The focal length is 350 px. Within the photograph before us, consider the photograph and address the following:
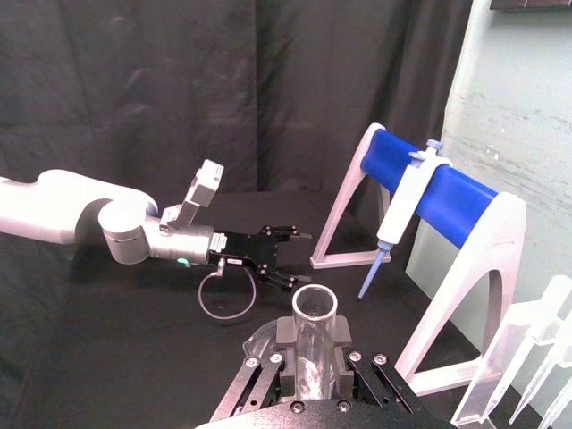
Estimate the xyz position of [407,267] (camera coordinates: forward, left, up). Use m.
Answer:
(1.143, -0.398, -0.171)

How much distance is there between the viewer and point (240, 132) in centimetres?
86.5

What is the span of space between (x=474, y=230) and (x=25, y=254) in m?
1.03

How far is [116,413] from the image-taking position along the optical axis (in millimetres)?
402

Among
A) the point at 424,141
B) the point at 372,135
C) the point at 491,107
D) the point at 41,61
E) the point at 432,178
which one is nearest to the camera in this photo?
the point at 432,178

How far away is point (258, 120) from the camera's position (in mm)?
881

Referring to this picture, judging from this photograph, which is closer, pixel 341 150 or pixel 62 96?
pixel 62 96

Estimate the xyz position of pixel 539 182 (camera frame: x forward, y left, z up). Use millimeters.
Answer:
(701, -510, 65)

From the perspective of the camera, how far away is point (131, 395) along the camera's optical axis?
42.2cm

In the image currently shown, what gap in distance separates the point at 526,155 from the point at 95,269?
87.3 centimetres

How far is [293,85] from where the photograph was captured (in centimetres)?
85.8

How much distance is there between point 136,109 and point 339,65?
1.598ft

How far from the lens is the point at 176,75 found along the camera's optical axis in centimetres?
77.3

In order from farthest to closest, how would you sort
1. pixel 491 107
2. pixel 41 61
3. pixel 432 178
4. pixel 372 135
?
pixel 491 107
pixel 41 61
pixel 372 135
pixel 432 178

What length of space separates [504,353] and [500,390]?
0.06 meters

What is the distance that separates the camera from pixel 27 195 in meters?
0.47

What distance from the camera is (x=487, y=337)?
0.45m

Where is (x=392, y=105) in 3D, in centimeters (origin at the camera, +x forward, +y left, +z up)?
(90.7, -27.7, 28.3)

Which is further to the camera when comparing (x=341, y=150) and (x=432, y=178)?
(x=341, y=150)

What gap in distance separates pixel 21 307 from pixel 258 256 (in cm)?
84.9

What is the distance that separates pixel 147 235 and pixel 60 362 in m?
0.20

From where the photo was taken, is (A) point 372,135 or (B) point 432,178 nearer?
(B) point 432,178

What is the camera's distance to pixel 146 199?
52.0cm
